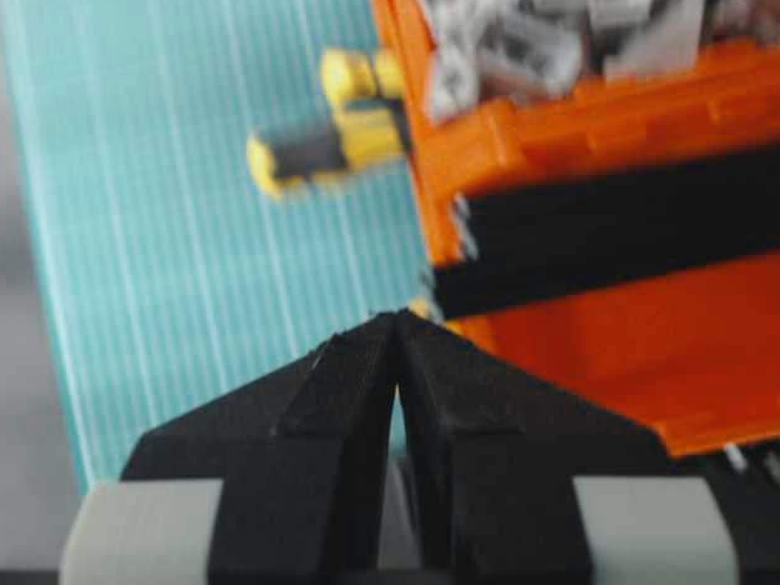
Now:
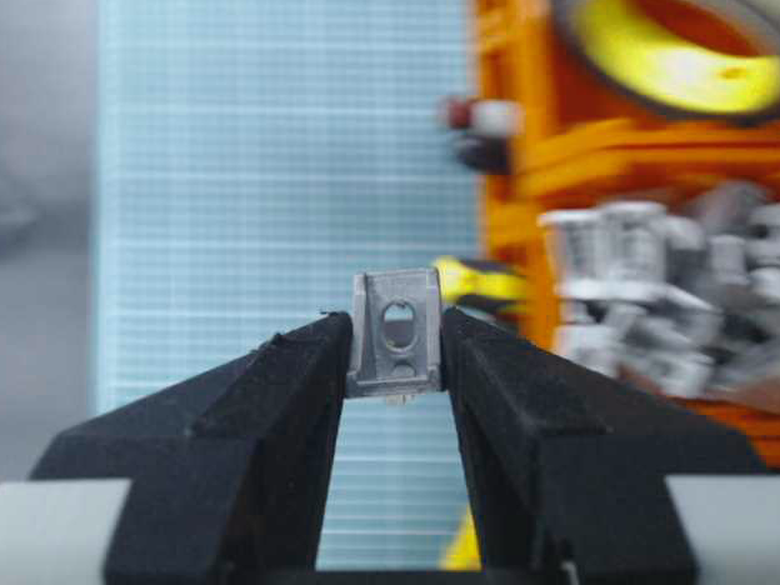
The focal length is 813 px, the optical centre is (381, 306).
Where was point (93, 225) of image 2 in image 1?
[23, 145]
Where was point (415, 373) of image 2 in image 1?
moved
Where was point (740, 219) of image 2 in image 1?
out of view
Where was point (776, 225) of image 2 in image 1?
out of view
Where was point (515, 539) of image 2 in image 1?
on the gripper
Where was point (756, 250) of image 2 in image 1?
out of view
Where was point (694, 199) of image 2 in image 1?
out of view
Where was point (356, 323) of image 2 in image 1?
moved
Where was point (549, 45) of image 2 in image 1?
out of view
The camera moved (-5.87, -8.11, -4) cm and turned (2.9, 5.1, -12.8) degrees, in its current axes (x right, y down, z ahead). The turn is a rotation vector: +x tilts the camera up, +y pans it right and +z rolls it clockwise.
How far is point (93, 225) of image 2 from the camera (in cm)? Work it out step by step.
Same point in image 1: (23, 145)
Lens distortion: small
With the camera's turn undone = (23, 145) rotated by (-2.9, -5.1, 12.8) degrees = (-20, 96)
Parallax in y = 96 - 225 = -129 px
Pixels from centre = 96 - 306 = -210 px
Depth = (focal length × move down - pixels from centre × move ahead) / parallax = (813 × (-8.11) - (-210) × (-4)) / (-129) = (-6593.43 - 840) / (-129) = -7433.43 / (-129) = 57.6 cm
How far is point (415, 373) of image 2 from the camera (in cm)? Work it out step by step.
Same point in image 1: it moved, so can't triangulate
Estimated depth ≈ 14.8 cm
